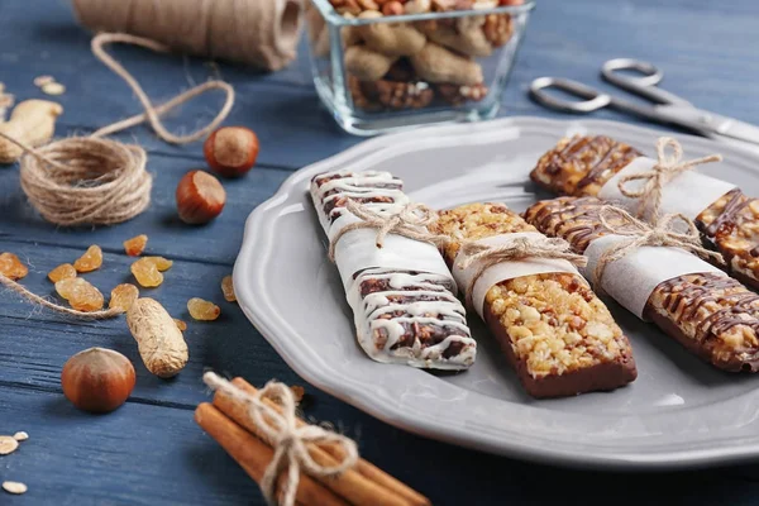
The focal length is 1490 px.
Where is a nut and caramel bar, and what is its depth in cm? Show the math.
Location: (543, 315)
Endpoints: (454, 209), (606, 388)
Apparent size = √((606 − 454)² + (388 − 209)²) = 235 px
Actual size ≈ 6.3 cm
Depth = focal length × actual size ÷ apparent size = 1490 × 6.3 ÷ 235 = 39.9 cm
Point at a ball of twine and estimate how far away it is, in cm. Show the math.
Location: (86, 181)
Endpoints: (20, 178), (152, 184)
Apparent size = √((152 − 20)² + (184 − 178)²) = 132 px
Actual size ≈ 4.2 cm
Depth = focal length × actual size ÷ apparent size = 1490 × 4.2 ÷ 132 = 47.4 cm
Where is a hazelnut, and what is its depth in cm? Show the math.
Location: (98, 380)
Endpoints: (61, 382), (134, 377)
Apparent size = √((134 − 61)² + (382 − 377)²) = 73 px
Actual size ≈ 1.9 cm
Depth = focal length × actual size ÷ apparent size = 1490 × 1.9 ÷ 73 = 38.8 cm
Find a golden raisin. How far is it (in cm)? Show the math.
Location: (80, 294)
Endpoints: (57, 282), (101, 305)
Apparent size = √((101 − 57)² + (305 − 282)²) = 50 px
Actual size ≈ 1.5 cm
Depth = focal length × actual size ÷ apparent size = 1490 × 1.5 ÷ 50 = 44.7 cm
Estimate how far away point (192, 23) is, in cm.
58.4
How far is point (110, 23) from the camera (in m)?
0.60
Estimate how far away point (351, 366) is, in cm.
39.4
